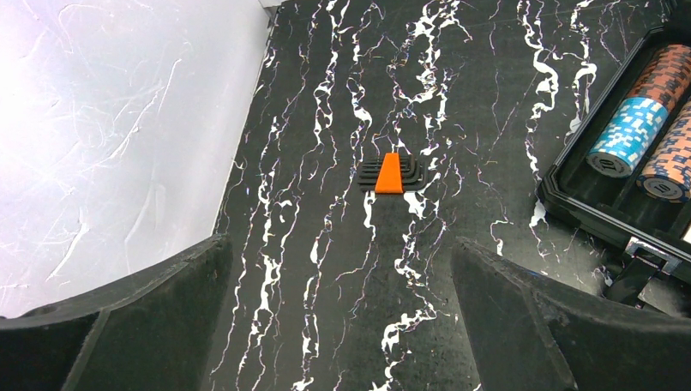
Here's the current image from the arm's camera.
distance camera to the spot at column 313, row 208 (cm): 45.2
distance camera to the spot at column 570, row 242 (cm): 35.5
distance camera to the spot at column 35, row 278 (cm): 32.3
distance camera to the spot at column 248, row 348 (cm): 40.9
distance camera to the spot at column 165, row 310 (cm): 9.5
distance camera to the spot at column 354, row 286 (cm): 40.1
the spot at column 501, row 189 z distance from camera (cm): 39.4
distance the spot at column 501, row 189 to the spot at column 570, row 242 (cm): 8.3
